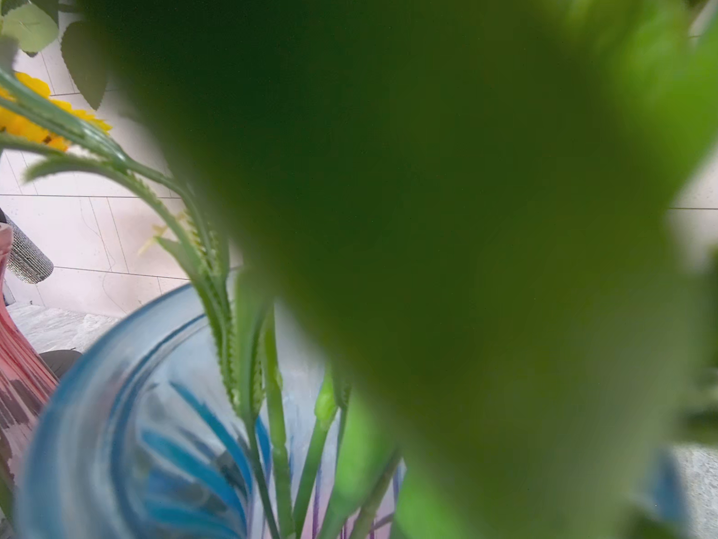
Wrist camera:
Let me know the depth of the point at (117, 199).
A. 65.6cm
B. 99.7cm
C. 43.1cm
-> C. 43.1cm
Could you estimate how far the point at (70, 259) is from the camera?
A. 47.2cm
B. 68.8cm
-> A. 47.2cm
the point at (181, 171) further from lens than the point at (28, 297)
A. Yes
B. No
-> B. No
Estimate depth: the point at (115, 205).
A. 27.7cm
B. 43.4cm
-> B. 43.4cm
From the camera, how far is the point at (121, 311)?
A. 48.5cm
B. 105.3cm
-> A. 48.5cm
Less than 21cm from the camera: is that where the point at (60, 254) is?
A. Yes
B. No
-> B. No
I want to know how far the point at (28, 297) is from the point at (115, 205).
A. 26.6cm
B. 12.5cm
C. 2.8cm
D. 5.9cm
-> A. 26.6cm
